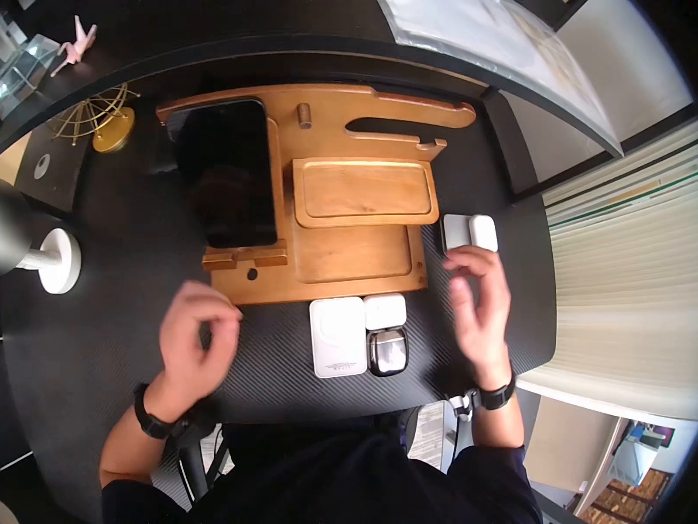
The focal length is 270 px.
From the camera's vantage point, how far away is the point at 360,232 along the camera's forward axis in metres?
0.334

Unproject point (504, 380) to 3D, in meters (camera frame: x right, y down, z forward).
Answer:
(0.201, 0.145, 0.272)

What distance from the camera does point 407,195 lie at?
29.3cm

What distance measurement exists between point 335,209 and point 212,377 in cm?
20.4

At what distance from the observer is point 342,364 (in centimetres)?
30.8

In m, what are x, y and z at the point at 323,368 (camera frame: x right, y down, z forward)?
(-0.029, 0.127, 0.303)

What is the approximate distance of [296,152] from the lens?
0.261m

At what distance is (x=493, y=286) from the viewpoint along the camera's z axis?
23.6 cm

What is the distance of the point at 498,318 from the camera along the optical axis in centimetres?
24.4

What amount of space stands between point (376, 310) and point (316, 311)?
72 millimetres

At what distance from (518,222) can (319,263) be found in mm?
367

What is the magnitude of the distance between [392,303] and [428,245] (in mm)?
105

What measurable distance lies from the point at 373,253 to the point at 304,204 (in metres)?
0.113

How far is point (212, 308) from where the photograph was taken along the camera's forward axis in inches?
7.49

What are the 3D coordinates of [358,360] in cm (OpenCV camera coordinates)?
(1.3, 11.9, 31.2)

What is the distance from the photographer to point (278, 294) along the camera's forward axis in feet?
1.008

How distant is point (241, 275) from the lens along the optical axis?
11.83 inches
